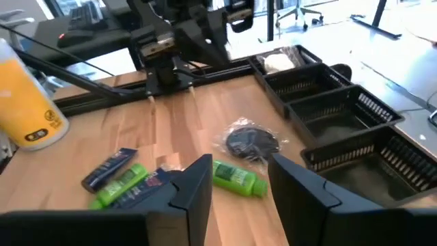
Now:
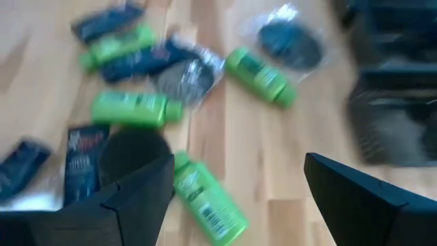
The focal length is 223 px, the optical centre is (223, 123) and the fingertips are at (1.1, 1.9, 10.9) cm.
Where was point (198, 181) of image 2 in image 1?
out of view
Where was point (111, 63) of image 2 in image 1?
[116, 201]
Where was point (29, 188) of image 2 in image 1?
out of view
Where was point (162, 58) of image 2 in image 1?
[156, 183]
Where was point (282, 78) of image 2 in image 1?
[251, 174]
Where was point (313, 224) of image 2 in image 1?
out of view
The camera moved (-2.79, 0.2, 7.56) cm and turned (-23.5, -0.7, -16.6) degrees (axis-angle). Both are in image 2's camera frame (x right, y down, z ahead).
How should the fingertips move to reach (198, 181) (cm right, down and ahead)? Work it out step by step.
Match in image 1: out of view, so can't triangulate
Estimated depth ≈ 21.0 cm
Right of the camera = (x - centre x) × depth / focal length = (198 - 223) × 21.0 / 223 = -2.4 cm
Down from the camera = (y - centre y) × depth / focal length = (181 - 123) × 21.0 / 223 = 5.5 cm
From the fingertips = (right, down, depth) - fingertips = (-2.4, 5.5, 21.0) - (1.1, 1.9, 10.9) = (-3.5, 3.6, 10.1) cm
Is that point where the fingertips would close? no
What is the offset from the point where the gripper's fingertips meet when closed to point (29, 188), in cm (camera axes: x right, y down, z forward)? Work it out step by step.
Match in image 1: out of view, so can't triangulate
Estimated depth ≈ 21.6 cm
Right of the camera ≈ -19.0 cm
Down from the camera ≈ 6.5 cm
From the fingertips = (right, down, depth) - fingertips = (-19.0, 6.5, 21.6) - (1.1, 1.9, 10.9) = (-20.1, 4.6, 10.7) cm
Is that point where the fingertips would close? no
